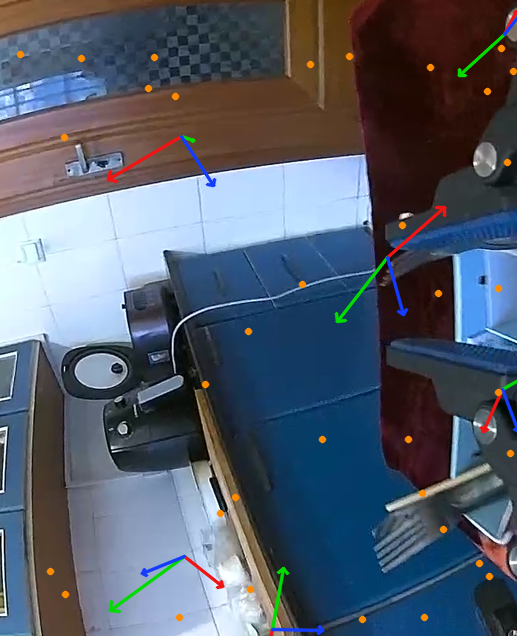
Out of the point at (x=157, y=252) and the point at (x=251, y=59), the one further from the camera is the point at (x=157, y=252).
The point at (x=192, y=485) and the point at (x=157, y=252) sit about 0.8 m from each other.
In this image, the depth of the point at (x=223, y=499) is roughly 1.1 m.
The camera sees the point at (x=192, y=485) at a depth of 1.4 m.
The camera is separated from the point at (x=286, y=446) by 0.9 m.
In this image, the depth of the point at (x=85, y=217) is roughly 1.4 m.
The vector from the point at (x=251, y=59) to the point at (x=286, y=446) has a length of 1.1 m.
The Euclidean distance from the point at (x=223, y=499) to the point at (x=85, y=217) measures 1.0 m.
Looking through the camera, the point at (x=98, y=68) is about 1.1 m away.
